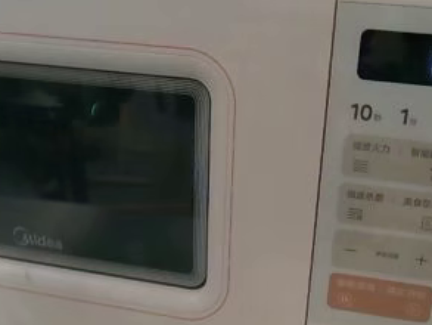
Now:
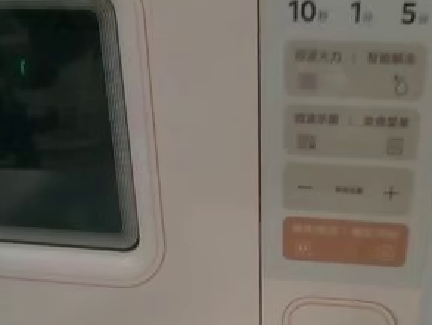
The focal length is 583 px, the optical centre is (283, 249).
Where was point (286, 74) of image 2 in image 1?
[344, 159]
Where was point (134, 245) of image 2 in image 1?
[201, 285]
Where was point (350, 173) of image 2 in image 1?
[389, 241]
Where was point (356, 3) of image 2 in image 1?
[404, 110]
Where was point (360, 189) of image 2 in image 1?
[396, 255]
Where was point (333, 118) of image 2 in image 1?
[379, 197]
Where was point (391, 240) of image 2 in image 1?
[419, 299]
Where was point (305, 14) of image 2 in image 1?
[364, 114]
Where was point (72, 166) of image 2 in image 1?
[158, 215]
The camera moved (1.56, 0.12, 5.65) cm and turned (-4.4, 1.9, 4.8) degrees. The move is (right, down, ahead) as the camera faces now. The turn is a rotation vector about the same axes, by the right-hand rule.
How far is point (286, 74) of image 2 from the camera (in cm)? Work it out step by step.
Same point in image 1: (344, 159)
Lens distortion: small
Without the rotation = (344, 159) rotated by (4.4, -1.9, -4.8) degrees = (316, 109)
Disparity in y = 109 - 74 = 35 px
Pixels from centre = 109 - 249 = -140 px
Depth = (focal length × move down - pixels from centre × move ahead) / disparity = (583 × 0.12 - (-140) × 5.65) / 35 = (69.96 - (-791)) / 35 = 860.96 / 35 = 24.6 cm
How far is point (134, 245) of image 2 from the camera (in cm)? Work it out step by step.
Same point in image 1: (201, 285)
Lens distortion: small
Without the rotation = (201, 285) rotated by (4.4, -1.9, -4.8) degrees = (183, 248)
Disparity in x = 183 - 134 = 49 px
Pixels from centre = 183 - 283 = -100 px
Depth = (focal length × move right - pixels from centre × move ahead) / disparity = (583 × 1.56 - (-100) × 5.65) / 49 = (909.48 - (-565)) / 49 = 1474.48 / 49 = 30.1 cm
